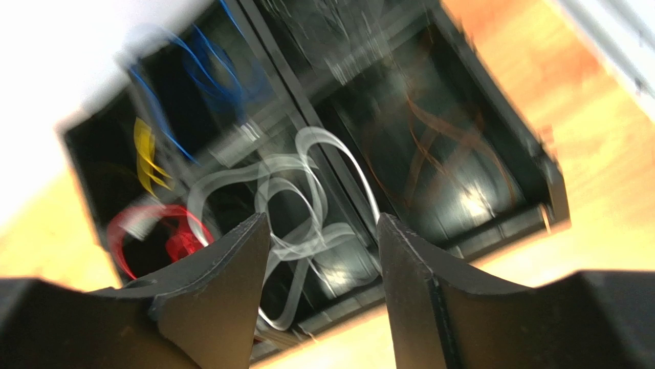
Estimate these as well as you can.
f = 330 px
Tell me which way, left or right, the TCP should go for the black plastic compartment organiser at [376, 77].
right
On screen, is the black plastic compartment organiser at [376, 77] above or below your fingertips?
above
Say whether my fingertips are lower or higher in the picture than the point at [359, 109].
lower
